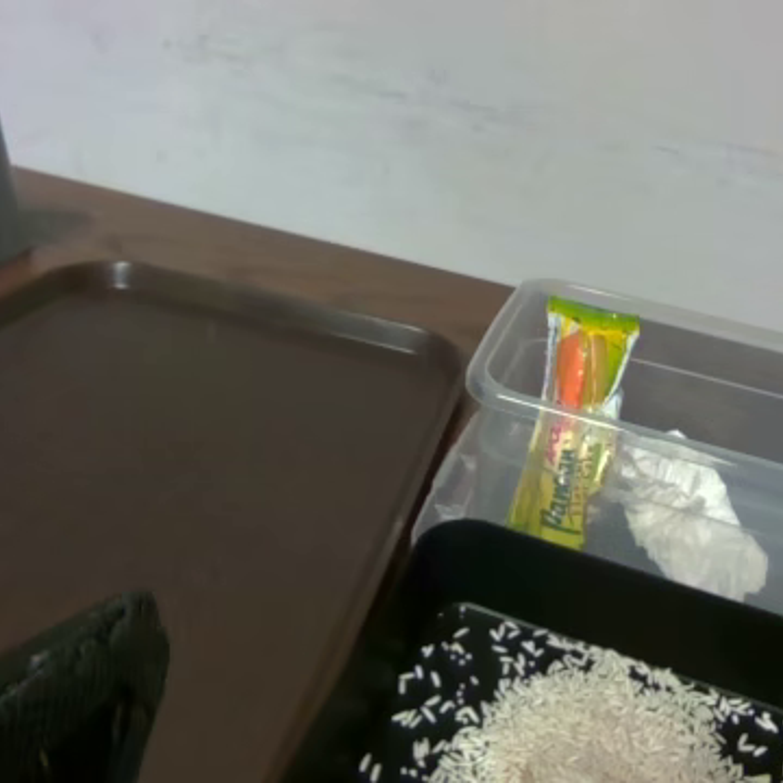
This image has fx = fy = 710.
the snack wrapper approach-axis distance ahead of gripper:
25.8 centimetres
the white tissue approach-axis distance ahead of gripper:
20.1 centimetres
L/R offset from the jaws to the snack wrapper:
4.6 centimetres to the right
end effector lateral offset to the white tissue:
8.6 centimetres to the right
